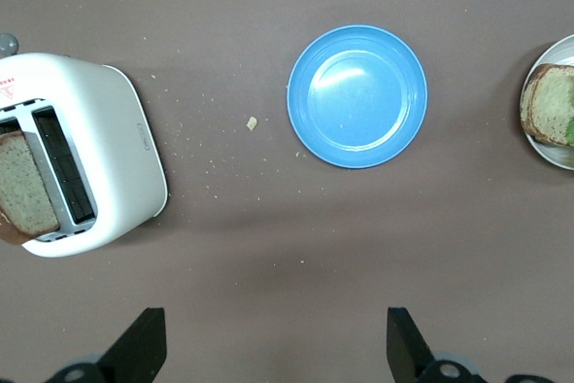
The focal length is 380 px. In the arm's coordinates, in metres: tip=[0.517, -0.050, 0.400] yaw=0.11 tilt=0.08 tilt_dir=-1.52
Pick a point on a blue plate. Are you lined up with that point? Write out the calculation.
Blue plate: at (357, 88)
Spot straight below the gripper: (295, 169)
Offset right in the picture ≈ 0.092 m
Offset up in the picture ≈ 0.116 m
Picture right, in the arm's axes = (cos(yaw), sin(yaw)) = (cos(0.11), sin(0.11)) = (0.994, 0.110)
Picture up, in the arm's axes = (-sin(yaw), cos(yaw)) = (-0.110, 0.994)
Move = offset right × picture right + offset up × picture up = 0.092 × (0.994, 0.110) + 0.116 × (-0.110, 0.994) = (0.079, 0.125) m
New position = tip + move = (0.517, -0.050) + (0.079, 0.125) = (0.596, 0.075) m
Distance to move = √(0.079² + 0.125²) = 0.148 m
Lined up (within 0.02 m)? 0.148 ≥ 0.02, so no
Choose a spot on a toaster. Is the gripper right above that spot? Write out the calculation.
Toaster: at (77, 110)
Spot straight below the gripper: (295, 169)
Offset right in the picture ≈ -0.227 m
Offset up in the picture ≈ 0.093 m
Picture right, in the arm's axes = (cos(yaw), sin(yaw)) = (cos(0.11), sin(0.11)) = (0.994, 0.110)
Picture up, in the arm's axes = (-sin(yaw), cos(yaw)) = (-0.110, 0.994)
Move = offset right × picture right + offset up × picture up = -0.227 × (0.994, 0.110) + 0.093 × (-0.110, 0.994) = (-0.236, 0.067) m
New position = tip + move = (0.517, -0.050) + (-0.236, 0.067) = (0.281, 0.017) m
Distance to move = √((-0.236)² + 0.067²) = 0.245 m
Lined up (within 0.02 m)? 0.245 ≥ 0.02, so no
